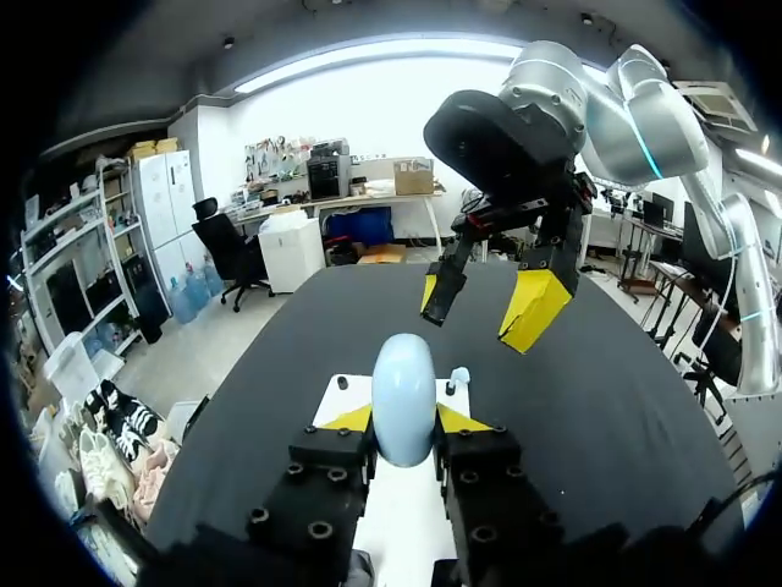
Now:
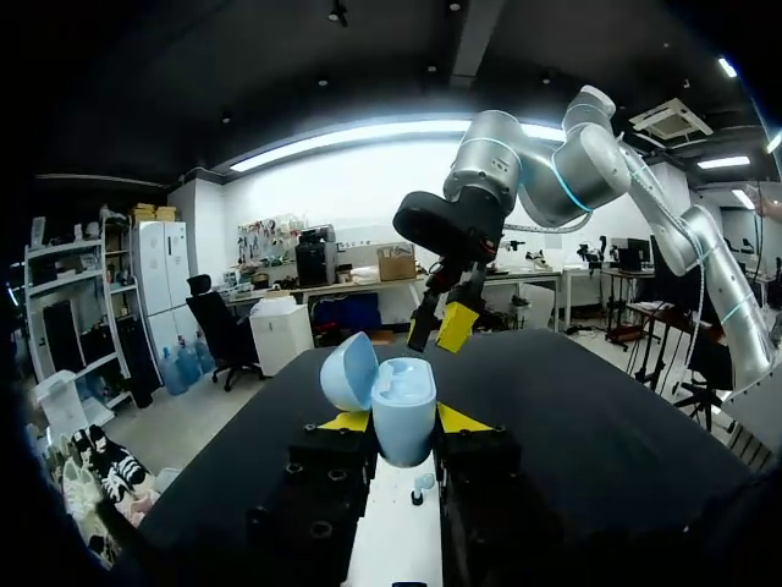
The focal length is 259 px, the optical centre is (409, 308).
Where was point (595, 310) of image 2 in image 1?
[611, 253]
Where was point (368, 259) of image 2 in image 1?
[383, 173]
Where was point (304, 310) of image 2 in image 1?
[315, 224]
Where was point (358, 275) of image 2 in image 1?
[373, 189]
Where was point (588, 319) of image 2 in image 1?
[603, 261]
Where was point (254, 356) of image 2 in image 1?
[263, 273]
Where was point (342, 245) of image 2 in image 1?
[357, 158]
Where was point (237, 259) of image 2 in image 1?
[245, 178]
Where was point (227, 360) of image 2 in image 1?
[236, 280]
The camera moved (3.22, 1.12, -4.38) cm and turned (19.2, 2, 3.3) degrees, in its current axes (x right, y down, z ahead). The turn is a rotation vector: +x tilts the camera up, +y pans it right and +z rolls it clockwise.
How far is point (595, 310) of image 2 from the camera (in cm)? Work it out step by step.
Same point in image 1: (611, 253)
Lens distortion: too large to triangulate
Estimated depth ≈ 309.2 cm
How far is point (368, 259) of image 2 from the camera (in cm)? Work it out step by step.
Same point in image 1: (383, 173)
Lens distortion: too large to triangulate
Estimated depth ≈ 301.9 cm
